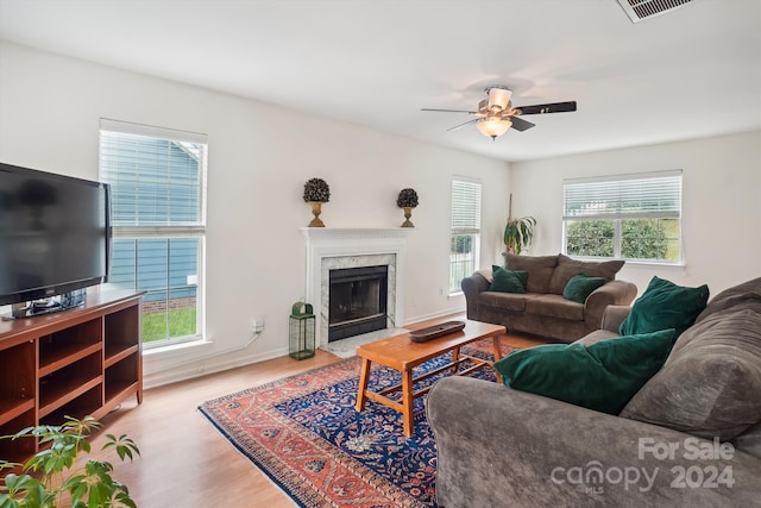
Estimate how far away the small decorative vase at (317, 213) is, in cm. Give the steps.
Endpoints: (316, 201), (316, 227)
True span ≈ 26.5 cm
Span in pixels = 227 - 201 = 26 px
Focal length ≈ 410 px
Distance from the camera = focal length · true span / span in pixels = 410 · 26.5 / 26 = 417.9 cm
